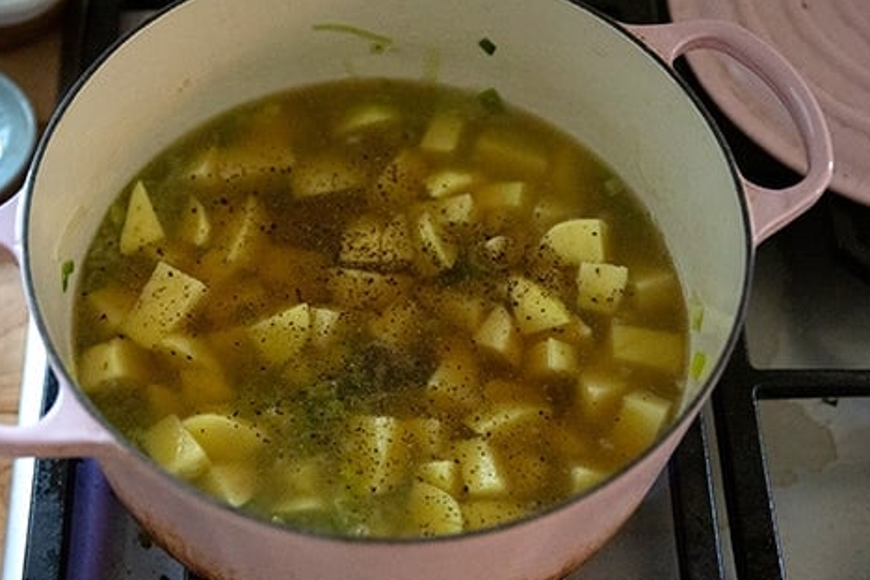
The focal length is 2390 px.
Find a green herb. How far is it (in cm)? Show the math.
Location: (357, 32)
Edge pixels: (313, 25), (395, 45)
Size in the image = √((395 - 313)² + (45 - 25)²) = 84 px
Actual size ≈ 3.5 cm
Distance = focal length × actual size / size in the image = 2390 × 3.5 / 84 = 99.6 cm
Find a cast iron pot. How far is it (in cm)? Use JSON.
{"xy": [333, 47], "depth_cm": 100.5}
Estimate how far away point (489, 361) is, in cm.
94.1
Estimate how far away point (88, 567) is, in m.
0.945
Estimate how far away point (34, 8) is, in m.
1.068
